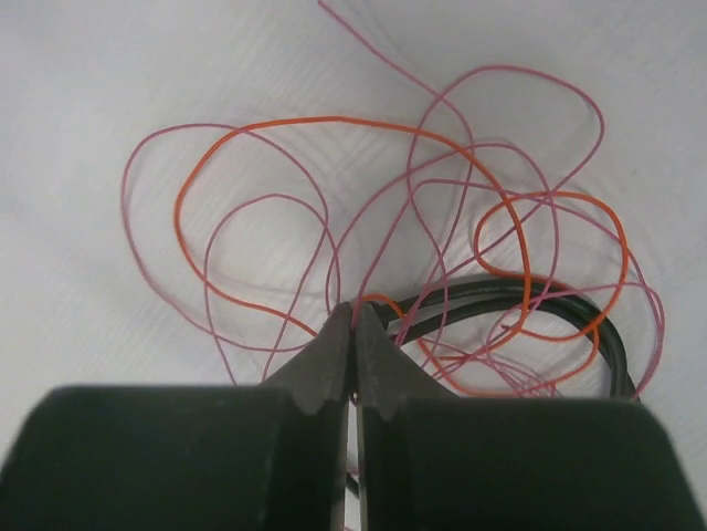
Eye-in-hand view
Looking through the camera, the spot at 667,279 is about 17.6 centimeters away.
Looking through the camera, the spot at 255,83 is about 17.1 centimeters away.
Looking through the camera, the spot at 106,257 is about 19.6 centimeters away.
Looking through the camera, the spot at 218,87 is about 17.2 centimeters away.
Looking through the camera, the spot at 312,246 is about 18.6 centimeters away.
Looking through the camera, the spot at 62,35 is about 17.2 centimeters away.
